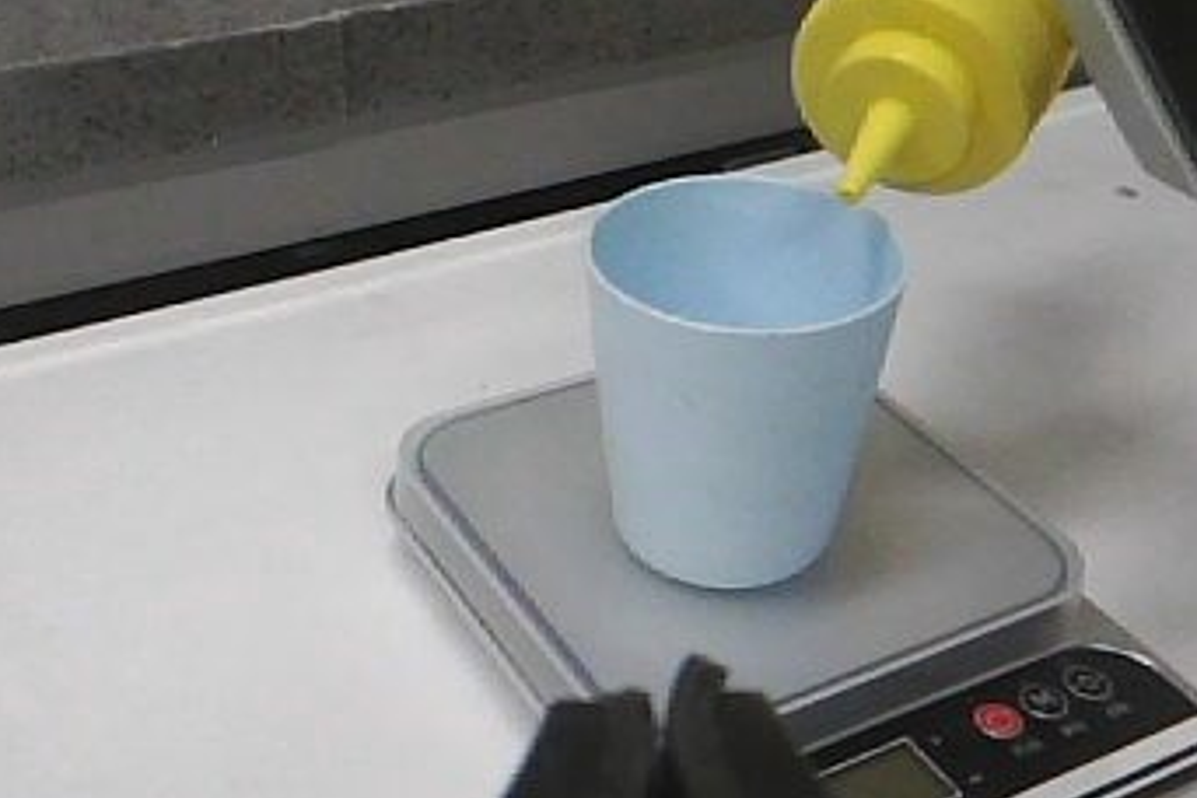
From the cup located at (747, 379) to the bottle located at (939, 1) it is 9 cm.
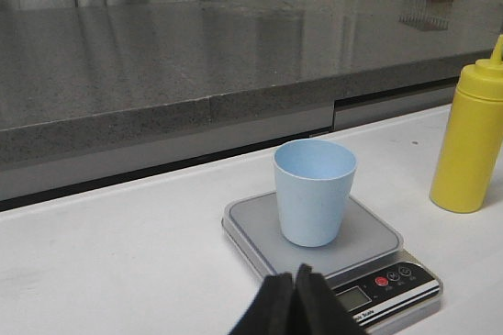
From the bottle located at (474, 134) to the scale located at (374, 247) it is 18 cm.
